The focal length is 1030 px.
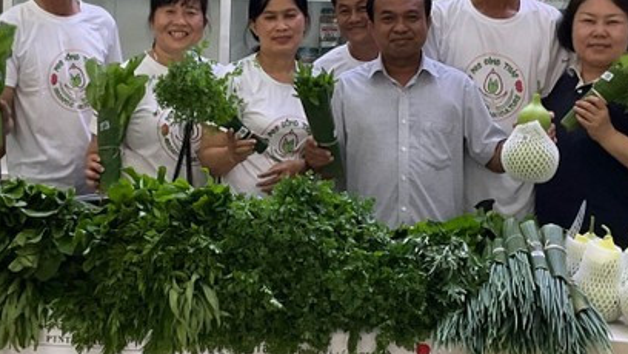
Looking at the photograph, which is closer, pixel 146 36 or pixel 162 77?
pixel 162 77

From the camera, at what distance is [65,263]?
80.4 inches

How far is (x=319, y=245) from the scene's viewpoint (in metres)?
1.95

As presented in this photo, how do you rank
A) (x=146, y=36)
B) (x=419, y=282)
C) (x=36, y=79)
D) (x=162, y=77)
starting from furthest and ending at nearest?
(x=146, y=36) → (x=36, y=79) → (x=162, y=77) → (x=419, y=282)

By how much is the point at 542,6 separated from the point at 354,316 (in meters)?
1.51

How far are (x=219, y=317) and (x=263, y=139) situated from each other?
0.77m

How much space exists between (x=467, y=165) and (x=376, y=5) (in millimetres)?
511

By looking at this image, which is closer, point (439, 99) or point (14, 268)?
point (14, 268)

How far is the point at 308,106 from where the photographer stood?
2481mm

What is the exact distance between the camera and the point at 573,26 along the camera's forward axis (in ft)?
8.69

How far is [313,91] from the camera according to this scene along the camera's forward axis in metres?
2.45

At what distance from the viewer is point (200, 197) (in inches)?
78.6

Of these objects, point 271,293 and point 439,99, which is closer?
point 271,293

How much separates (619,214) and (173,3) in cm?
137

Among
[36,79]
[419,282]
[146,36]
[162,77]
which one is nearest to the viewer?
[419,282]

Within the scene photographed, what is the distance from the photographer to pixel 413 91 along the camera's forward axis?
269 centimetres

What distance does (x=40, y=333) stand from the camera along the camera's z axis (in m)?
2.05

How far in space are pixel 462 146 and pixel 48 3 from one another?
1394 mm

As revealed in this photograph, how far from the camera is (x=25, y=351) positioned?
207cm

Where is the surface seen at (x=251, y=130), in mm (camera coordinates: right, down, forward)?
(-164, -123, 2702)

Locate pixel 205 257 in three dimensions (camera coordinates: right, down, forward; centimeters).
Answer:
(-21, 15, 197)

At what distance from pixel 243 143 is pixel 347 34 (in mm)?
800

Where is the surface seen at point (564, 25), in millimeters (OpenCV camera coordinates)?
(678, -411, 2774)
